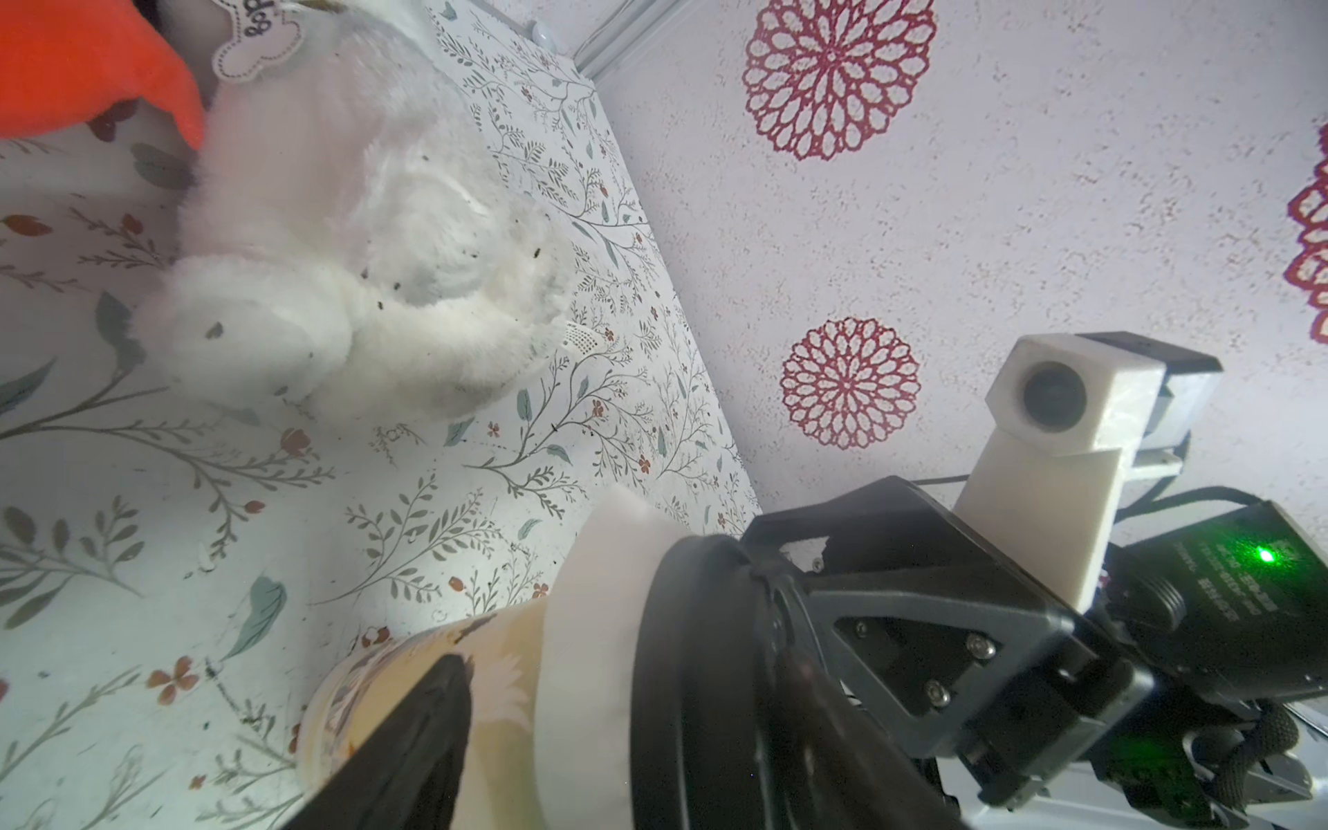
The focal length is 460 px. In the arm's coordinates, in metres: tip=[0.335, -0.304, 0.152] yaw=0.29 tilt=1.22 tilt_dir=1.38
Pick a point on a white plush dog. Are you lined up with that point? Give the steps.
White plush dog: pixel (371, 278)
Going straight down, the gripper lands at: (341, 682)
Offset right in the image ~ -0.052 m, after correcting for the viewing angle (in raw pixels, the point is right of the landing spot)
Offset up in the image ~ 0.098 m
Image right, in the arm's axes = (cos(yaw), sin(yaw)) = (cos(0.29), sin(0.29)) = (0.958, 0.286)
Image up, in the arm's axes = (-sin(yaw), cos(yaw)) = (-0.286, 0.958)
Move = offset right * image right + offset up * image up = -0.052 * (0.958, 0.286) + 0.098 * (-0.286, 0.958) = (-0.078, 0.079) m
Target = tip + move = (0.335, -0.304) + (-0.078, 0.079) = (0.257, -0.225) m
Length of the move = sqrt((-0.078)**2 + 0.079**2) = 0.111 m
Lined up (within 0.02 m)? 0.111 >= 0.02, so no
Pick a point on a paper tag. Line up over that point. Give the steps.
Paper tag: pixel (265, 41)
Going straight down, the gripper lands at: (341, 682)
Offset right in the image ~ -0.100 m
Offset up in the image ~ 0.186 m
Image right, in the arm's axes = (cos(yaw), sin(yaw)) = (cos(0.29), sin(0.29)) = (0.958, 0.286)
Image up, in the arm's axes = (-sin(yaw), cos(yaw)) = (-0.286, 0.958)
Move = offset right * image right + offset up * image up = -0.100 * (0.958, 0.286) + 0.186 * (-0.286, 0.958) = (-0.149, 0.150) m
Target = tip + move = (0.335, -0.304) + (-0.149, 0.150) = (0.186, -0.154) m
Length of the move = sqrt((-0.149)**2 + 0.150**2) = 0.211 m
Lined up already (within 0.02 m)? 0.211 >= 0.02, so no
